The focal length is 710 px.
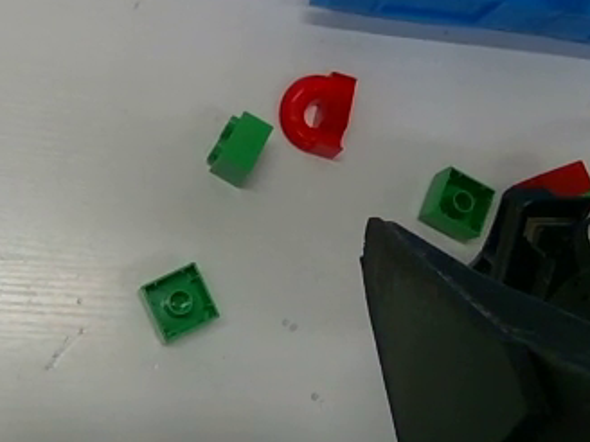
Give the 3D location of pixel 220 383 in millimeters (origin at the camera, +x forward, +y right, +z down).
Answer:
(389, -41, 87)

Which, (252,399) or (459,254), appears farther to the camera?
(459,254)

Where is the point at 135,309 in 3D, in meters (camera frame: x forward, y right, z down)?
(0.382, -0.087, 0.048)

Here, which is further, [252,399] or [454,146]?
[454,146]

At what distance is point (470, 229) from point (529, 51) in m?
0.149

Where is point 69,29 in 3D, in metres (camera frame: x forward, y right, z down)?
(0.399, -0.134, -0.114)

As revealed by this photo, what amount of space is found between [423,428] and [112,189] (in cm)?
30.3

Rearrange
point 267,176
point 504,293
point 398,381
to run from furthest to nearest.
point 267,176
point 398,381
point 504,293

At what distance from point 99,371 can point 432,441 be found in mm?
289

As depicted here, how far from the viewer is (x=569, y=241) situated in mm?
312

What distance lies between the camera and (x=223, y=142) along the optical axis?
15.28 inches

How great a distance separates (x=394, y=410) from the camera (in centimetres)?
13.3

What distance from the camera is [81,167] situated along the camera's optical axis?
1.269 ft

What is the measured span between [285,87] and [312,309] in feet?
0.443

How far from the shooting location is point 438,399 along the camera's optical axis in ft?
0.361

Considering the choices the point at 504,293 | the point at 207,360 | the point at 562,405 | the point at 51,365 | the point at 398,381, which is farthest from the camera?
the point at 207,360

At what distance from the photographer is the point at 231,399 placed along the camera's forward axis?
1.279 feet

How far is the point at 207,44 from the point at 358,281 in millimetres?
168

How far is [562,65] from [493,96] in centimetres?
6.1

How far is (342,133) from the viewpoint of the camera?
0.422 metres

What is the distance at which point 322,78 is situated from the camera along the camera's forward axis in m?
0.424

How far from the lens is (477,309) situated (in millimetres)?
98

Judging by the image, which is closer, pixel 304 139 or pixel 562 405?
pixel 562 405
